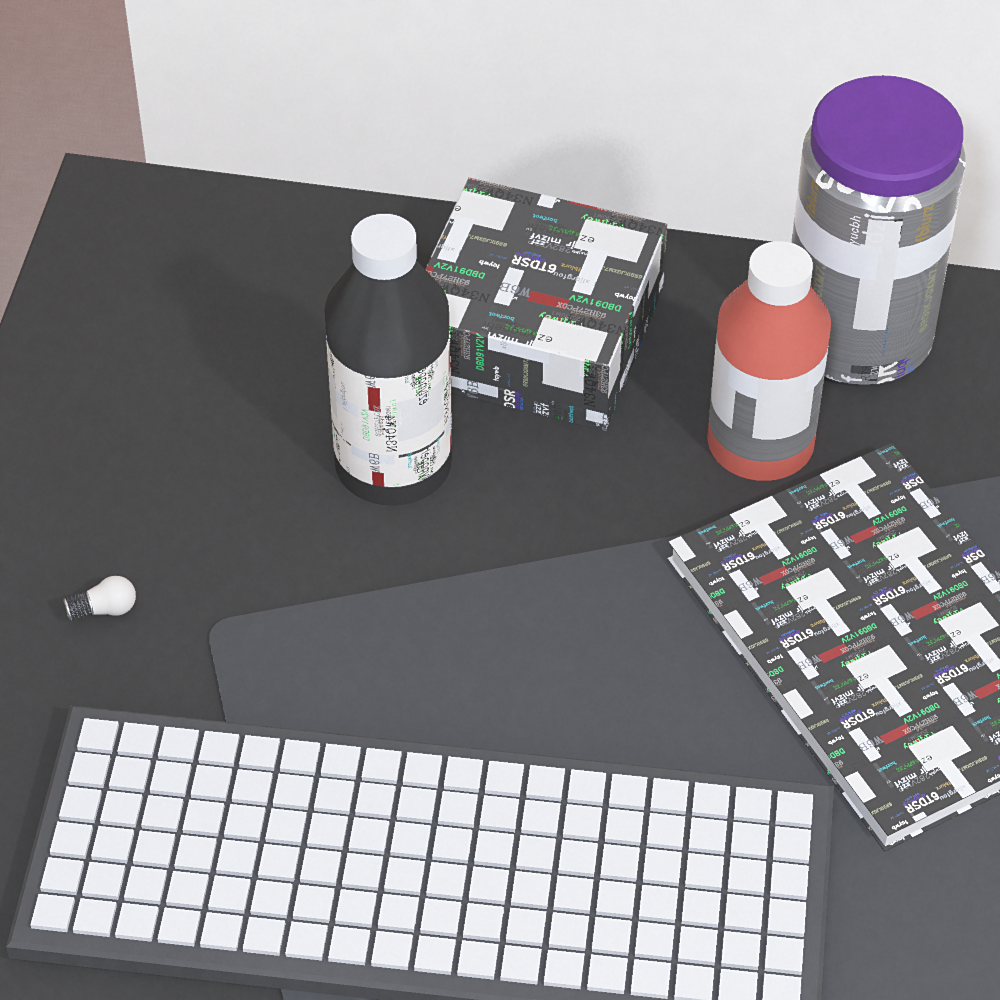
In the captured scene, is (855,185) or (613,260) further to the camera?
(613,260)

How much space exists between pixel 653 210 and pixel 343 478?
16.36 inches

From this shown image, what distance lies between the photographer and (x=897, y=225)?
4.514 feet

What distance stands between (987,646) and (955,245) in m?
0.456

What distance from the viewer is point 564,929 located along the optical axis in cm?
124.9

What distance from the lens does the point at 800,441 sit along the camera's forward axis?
1419mm

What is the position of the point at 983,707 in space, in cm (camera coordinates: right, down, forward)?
(22.6, 9.7, 132.7)

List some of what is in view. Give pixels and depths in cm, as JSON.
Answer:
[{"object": "bottle", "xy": [389, 368], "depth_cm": 134.3}, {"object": "bulb", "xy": [103, 599], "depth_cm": 136.7}]

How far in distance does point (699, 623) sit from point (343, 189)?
350mm

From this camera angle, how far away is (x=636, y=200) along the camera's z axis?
69.31 inches

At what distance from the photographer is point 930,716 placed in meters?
1.324

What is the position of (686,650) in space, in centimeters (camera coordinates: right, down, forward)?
(9.0, 7.3, 136.5)

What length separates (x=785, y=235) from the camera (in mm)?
1762

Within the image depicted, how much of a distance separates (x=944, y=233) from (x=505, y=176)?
1.405 ft

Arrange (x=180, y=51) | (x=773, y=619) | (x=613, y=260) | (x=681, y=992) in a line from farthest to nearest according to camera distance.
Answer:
(x=180, y=51) > (x=613, y=260) > (x=773, y=619) > (x=681, y=992)

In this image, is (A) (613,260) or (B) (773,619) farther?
(A) (613,260)

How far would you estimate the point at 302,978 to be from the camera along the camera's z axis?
123.9 centimetres

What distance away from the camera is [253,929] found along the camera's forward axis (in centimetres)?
124.9
